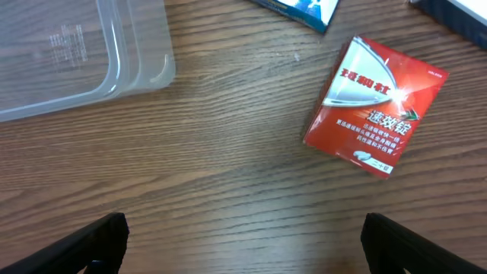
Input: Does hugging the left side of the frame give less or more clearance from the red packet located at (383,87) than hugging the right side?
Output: more
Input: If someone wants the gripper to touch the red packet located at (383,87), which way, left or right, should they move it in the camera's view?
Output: right
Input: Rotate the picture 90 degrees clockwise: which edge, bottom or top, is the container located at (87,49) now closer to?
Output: top
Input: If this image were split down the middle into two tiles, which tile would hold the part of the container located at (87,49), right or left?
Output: left
